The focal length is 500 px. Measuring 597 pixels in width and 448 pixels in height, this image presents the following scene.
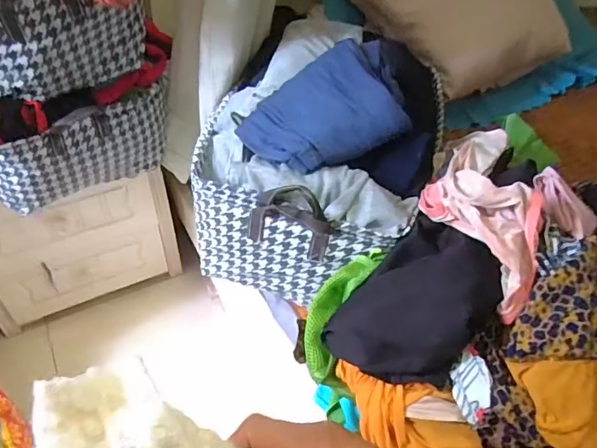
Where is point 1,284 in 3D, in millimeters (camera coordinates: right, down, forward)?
(-632, 128, 1059)

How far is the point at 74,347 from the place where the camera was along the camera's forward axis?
119.6 cm

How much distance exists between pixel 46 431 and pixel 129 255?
1.003 m

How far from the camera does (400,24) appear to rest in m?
1.125

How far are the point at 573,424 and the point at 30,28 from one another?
2.558 feet

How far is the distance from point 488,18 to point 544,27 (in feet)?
0.430

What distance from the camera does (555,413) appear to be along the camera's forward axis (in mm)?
477

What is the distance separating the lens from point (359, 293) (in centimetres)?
57.4

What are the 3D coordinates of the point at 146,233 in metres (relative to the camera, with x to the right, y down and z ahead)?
(-0.357, 0.023, 1.165)

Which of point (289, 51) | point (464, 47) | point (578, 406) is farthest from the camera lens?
point (464, 47)

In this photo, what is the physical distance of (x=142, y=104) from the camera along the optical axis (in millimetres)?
882

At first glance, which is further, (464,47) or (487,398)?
(464,47)

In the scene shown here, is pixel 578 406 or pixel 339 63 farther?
pixel 339 63

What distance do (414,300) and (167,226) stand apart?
32.76 inches

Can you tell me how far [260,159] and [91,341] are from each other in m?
0.819

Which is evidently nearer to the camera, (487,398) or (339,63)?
(487,398)

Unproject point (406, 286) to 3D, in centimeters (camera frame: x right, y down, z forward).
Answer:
(11.6, 6.7, 53.5)

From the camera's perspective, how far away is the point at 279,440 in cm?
31.8

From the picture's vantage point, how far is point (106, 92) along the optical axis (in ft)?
2.652

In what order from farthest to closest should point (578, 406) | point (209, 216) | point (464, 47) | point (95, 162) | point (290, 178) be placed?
point (464, 47) → point (95, 162) → point (209, 216) → point (290, 178) → point (578, 406)

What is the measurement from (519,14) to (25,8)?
104.8 centimetres

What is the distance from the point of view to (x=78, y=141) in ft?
2.660

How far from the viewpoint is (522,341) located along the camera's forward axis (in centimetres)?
49.7
